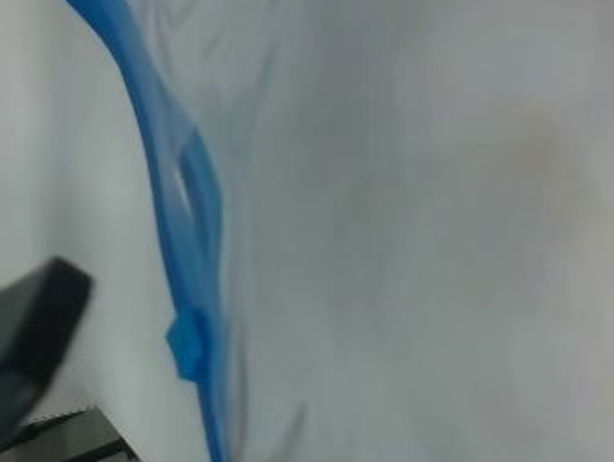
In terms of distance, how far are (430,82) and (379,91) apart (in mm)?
22

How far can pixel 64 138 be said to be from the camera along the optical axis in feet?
1.957

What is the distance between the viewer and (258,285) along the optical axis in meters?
0.376

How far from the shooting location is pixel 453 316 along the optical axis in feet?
1.059

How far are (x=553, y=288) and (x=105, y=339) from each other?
347 millimetres

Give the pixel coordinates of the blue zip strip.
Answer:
(151, 140)

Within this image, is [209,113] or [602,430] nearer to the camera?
[602,430]

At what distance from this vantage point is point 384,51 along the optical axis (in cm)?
33.4

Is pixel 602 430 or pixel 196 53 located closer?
pixel 602 430

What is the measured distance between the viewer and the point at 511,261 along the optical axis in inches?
11.89

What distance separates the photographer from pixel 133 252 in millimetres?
533

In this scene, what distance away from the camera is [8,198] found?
2.344 feet

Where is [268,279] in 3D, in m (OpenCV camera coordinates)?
(-0.013, 0.017, 0.374)

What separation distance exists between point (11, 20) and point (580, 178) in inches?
17.69

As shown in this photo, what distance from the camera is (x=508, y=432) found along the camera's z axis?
12.34 inches

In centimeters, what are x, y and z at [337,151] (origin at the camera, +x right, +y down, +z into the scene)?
(1.0, -2.5, 35.5)

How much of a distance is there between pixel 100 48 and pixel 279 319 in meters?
0.214
